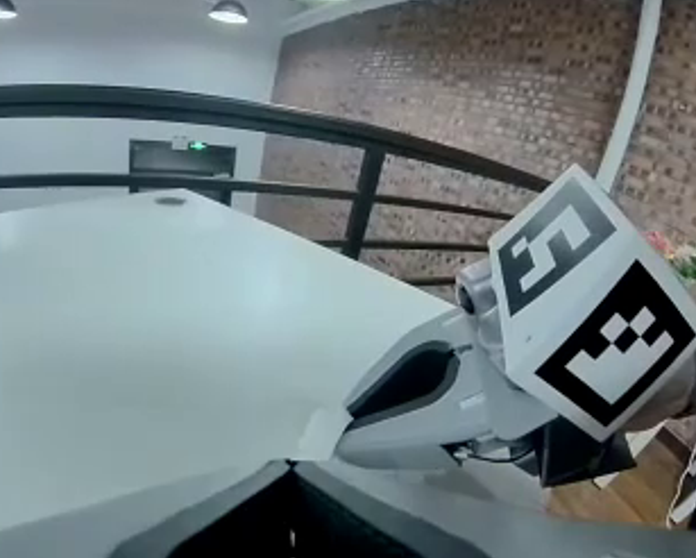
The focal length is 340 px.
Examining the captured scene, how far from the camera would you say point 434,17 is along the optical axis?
9.288 feet

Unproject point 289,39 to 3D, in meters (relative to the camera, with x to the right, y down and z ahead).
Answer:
(-0.885, -4.103, 5.183)

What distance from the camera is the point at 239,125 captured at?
2.852 ft

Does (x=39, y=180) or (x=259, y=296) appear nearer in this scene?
(x=259, y=296)

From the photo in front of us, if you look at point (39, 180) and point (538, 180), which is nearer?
point (39, 180)

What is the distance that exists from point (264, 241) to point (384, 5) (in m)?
4.137

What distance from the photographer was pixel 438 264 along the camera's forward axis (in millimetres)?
3019

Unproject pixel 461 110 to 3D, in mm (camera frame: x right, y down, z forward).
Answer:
(967, -1402, 2719)

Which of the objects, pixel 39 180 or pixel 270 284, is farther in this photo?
pixel 39 180

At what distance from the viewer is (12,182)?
0.618 meters

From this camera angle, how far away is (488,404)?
0.143m

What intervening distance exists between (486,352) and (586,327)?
0.213 feet

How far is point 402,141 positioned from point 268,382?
1081 mm

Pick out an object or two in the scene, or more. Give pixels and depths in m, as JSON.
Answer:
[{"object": "railing", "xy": [69, 98], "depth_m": 0.604}]

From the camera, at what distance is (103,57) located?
3641 millimetres

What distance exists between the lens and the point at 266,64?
5095mm

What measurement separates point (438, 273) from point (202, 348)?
288.7cm

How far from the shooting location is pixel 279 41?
5.040 meters
